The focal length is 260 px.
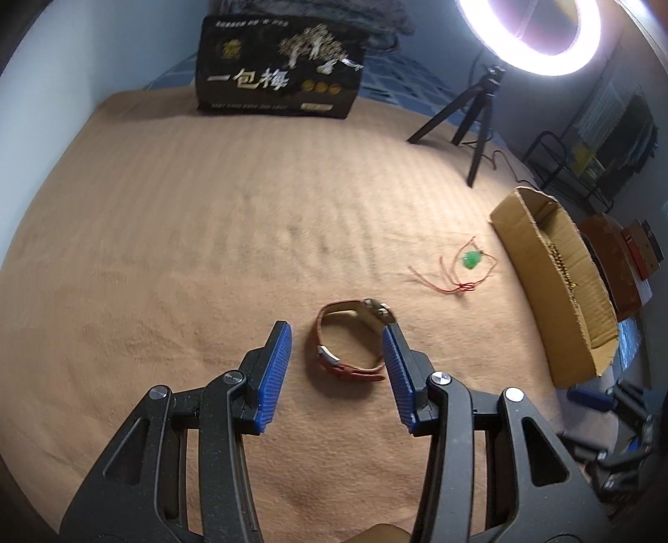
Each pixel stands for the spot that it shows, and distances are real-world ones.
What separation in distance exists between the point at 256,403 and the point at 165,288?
142 millimetres

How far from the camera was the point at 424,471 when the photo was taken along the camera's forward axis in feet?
0.440

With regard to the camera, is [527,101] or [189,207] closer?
[189,207]

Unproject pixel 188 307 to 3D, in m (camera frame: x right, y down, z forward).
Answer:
(-0.105, 0.032, 0.163)

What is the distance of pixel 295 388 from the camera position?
6.04 inches

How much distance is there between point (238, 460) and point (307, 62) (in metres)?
0.396

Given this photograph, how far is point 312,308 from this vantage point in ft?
0.613

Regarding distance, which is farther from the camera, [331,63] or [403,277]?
[331,63]

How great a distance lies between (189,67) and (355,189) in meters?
0.651

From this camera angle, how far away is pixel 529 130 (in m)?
1.433

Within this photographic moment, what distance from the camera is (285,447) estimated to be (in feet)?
0.429

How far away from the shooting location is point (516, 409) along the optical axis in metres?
0.055

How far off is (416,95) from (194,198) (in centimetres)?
67.7

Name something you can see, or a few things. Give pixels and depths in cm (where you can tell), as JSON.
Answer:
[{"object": "cardboard box", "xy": [555, 284], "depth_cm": 20.1}, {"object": "black printed box", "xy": [279, 79], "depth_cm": 28.1}, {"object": "tripod", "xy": [485, 118], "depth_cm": 29.6}, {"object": "red cord", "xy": [469, 267]}, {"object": "red-strapped watch", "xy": [348, 342], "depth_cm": 17.9}]

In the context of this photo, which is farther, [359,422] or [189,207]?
[189,207]

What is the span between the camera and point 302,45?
252mm

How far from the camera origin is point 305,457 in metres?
0.130

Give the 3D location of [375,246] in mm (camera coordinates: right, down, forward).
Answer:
(37, -16, 232)
